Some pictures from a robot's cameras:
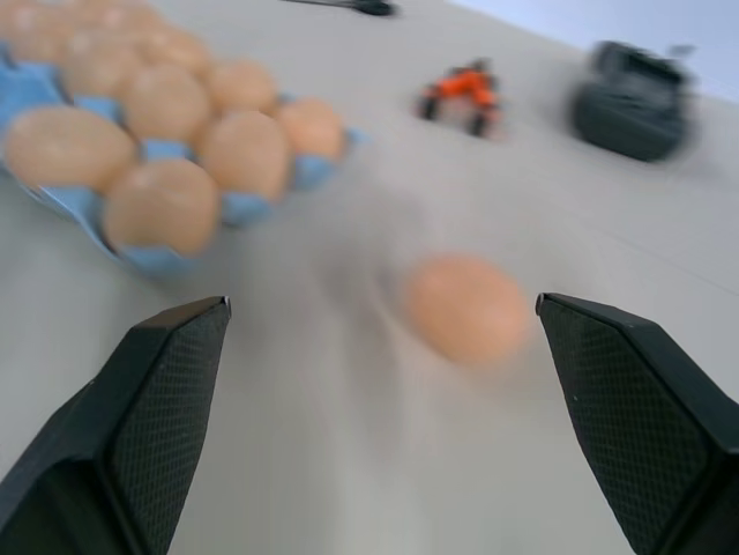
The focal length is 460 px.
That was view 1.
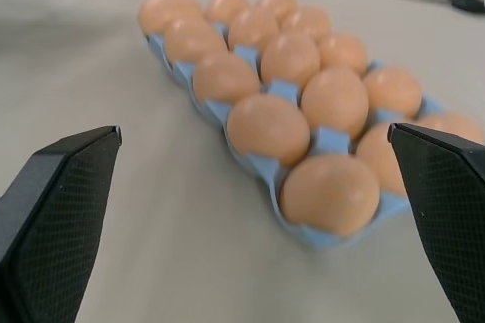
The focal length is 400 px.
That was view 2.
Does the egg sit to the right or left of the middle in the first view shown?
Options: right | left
left
